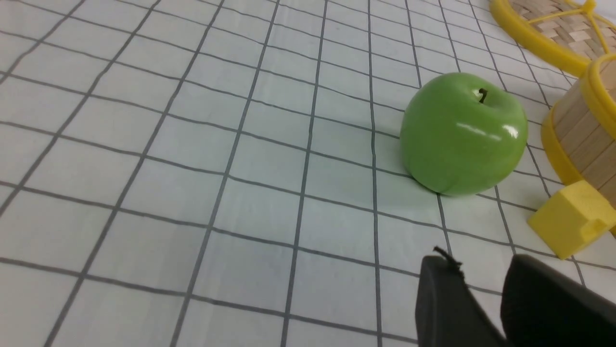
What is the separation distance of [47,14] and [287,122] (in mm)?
189

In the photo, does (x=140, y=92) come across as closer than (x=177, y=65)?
Yes

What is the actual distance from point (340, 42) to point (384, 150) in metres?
0.140

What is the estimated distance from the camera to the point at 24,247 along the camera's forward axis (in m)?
0.197

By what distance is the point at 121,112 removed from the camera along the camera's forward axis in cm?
26.9

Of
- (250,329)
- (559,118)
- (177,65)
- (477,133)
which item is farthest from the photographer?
(559,118)

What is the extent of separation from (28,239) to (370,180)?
19.3 centimetres

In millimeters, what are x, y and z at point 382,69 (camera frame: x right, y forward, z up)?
(65, 391, 98)

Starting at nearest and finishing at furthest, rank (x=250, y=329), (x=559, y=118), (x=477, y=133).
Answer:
(x=250, y=329)
(x=477, y=133)
(x=559, y=118)

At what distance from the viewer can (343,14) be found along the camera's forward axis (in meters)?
0.444

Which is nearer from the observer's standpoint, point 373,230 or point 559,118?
point 373,230

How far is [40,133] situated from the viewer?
9.53 inches

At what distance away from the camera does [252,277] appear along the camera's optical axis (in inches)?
8.59

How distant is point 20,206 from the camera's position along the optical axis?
0.690 ft

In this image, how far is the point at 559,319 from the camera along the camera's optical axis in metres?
0.090

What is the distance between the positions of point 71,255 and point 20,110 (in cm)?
10.4

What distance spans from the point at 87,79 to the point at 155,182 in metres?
0.095

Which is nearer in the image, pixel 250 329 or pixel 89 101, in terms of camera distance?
pixel 250 329

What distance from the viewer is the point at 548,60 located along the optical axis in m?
0.507

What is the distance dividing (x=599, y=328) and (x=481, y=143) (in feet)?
0.594

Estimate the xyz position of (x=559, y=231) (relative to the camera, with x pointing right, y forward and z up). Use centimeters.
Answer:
(16.3, 28.6, -3.4)

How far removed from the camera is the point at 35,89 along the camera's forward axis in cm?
26.2

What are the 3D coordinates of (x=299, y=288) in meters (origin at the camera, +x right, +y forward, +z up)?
(-0.006, 0.221, -0.056)
